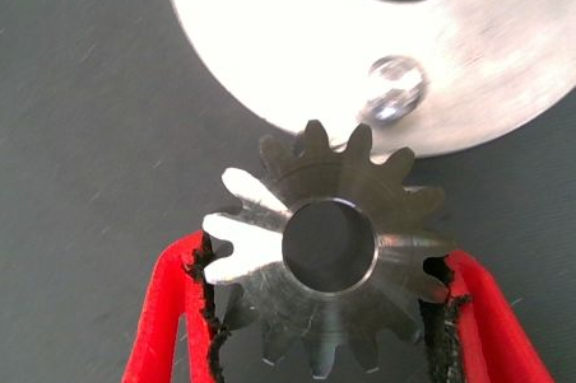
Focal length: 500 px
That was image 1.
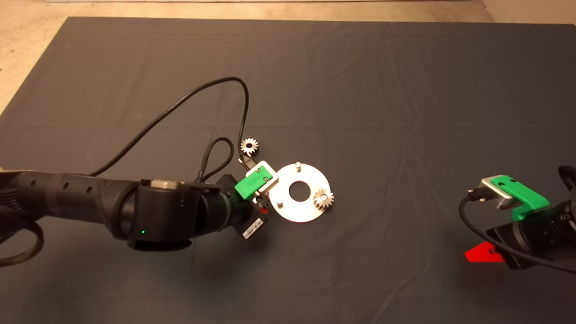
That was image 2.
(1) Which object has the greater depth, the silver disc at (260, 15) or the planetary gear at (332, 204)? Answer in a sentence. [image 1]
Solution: The silver disc lies farther out.
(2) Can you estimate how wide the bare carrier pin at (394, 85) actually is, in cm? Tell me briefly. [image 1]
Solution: 1.6 cm
